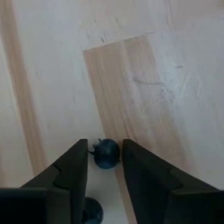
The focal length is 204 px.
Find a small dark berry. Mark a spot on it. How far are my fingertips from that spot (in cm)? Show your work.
Where the fingertips would meet: pixel (107, 148), depth ≈ 10.9 cm
Small dark berry: pixel (106, 153), depth ≈ 10.6 cm
Forward = object depth - fingertip depth = 10.6 - 10.9 = -0.3 cm
Right of the fingertips ≈ -0.1 cm
Down from the fingertips ≈ 0.3 cm
Total distance = √(forward² + right² + down²) = √((-0.3)² + (-0.1)² + 0.3²) = 0.4 cm
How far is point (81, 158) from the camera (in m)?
0.081
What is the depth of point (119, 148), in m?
0.111
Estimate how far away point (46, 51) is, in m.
0.115
